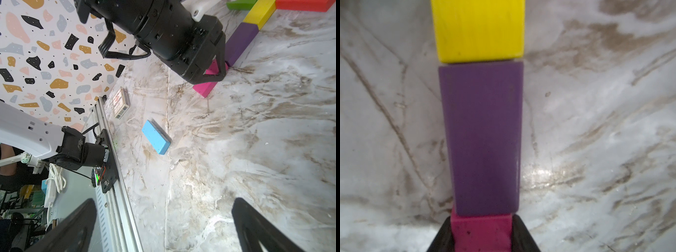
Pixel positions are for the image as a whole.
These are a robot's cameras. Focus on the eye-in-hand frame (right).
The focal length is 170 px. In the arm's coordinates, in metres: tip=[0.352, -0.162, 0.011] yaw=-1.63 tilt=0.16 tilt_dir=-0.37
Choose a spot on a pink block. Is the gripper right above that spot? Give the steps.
Pink block: pixel (480, 234)
Where the gripper would land: (483, 223)
Gap right in the image ≈ -0.002 m
Gap up in the image ≈ 0.009 m, ignoring height (the point only appears below the landing spot because of the viewpoint)
Image right, in the arm's axes = (cos(yaw), sin(yaw)) = (cos(-1.63), sin(-1.63)) = (-0.059, -0.998)
Image up, in the arm's axes = (-sin(yaw), cos(yaw)) = (0.998, -0.059)
Move = gap right × image right + gap up × image up = -0.002 × (-0.059, -0.998) + 0.009 × (0.998, -0.059) = (0.009, 0.001) m
Goal = tip + move = (0.352, -0.162) + (0.009, 0.001) = (0.361, -0.161) m
Distance to move = √(0.009² + 0.001²) = 0.009 m
Lined up (within 0.02 m)? 0.009 < 0.02, so yes
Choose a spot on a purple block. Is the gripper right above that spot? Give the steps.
Purple block: pixel (481, 140)
Where the gripper would land: (483, 223)
Gap right in the image ≈ -0.001 m
Gap up in the image ≈ 0.055 m
Image right, in the arm's axes = (cos(yaw), sin(yaw)) = (cos(-1.63), sin(-1.63)) = (-0.059, -0.998)
Image up, in the arm's axes = (-sin(yaw), cos(yaw)) = (0.998, -0.059)
Move = gap right × image right + gap up × image up = -0.001 × (-0.059, -0.998) + 0.055 × (0.998, -0.059) = (0.055, -0.002) m
Goal = tip + move = (0.352, -0.162) + (0.055, -0.002) = (0.407, -0.164) m
Distance to move = √(0.055² + (-0.002)²) = 0.055 m
Lined up (within 0.02 m)? 0.055 ≥ 0.02, so no
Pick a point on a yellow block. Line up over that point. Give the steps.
Yellow block: pixel (476, 16)
Where the gripper would land: (483, 223)
Gap right in the image ≈ -0.003 m
Gap up in the image ≈ 0.093 m
Image right, in the arm's axes = (cos(yaw), sin(yaw)) = (cos(-1.63), sin(-1.63)) = (-0.059, -0.998)
Image up, in the arm's axes = (-sin(yaw), cos(yaw)) = (0.998, -0.059)
Move = gap right × image right + gap up × image up = -0.003 × (-0.059, -0.998) + 0.093 × (0.998, -0.059) = (0.093, -0.002) m
Goal = tip + move = (0.352, -0.162) + (0.093, -0.002) = (0.445, -0.164) m
Distance to move = √(0.093² + (-0.002)²) = 0.093 m
Lined up before the move (within 0.02 m)? 0.093 ≥ 0.02, so no
